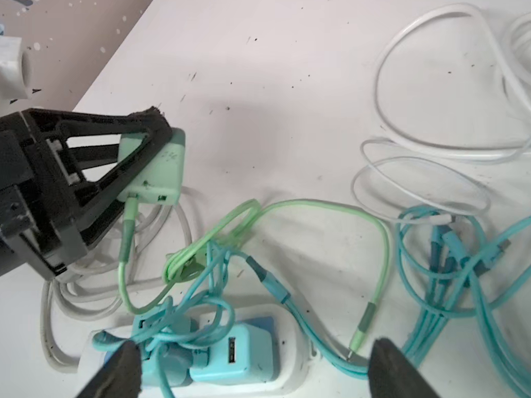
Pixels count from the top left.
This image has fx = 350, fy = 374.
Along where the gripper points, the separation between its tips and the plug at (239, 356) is 7 centimetres.
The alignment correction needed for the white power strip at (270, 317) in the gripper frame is 1 centimetre right and 11 centimetres down.
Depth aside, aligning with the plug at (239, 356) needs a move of 1 centimetre to the left and 9 centimetres down.
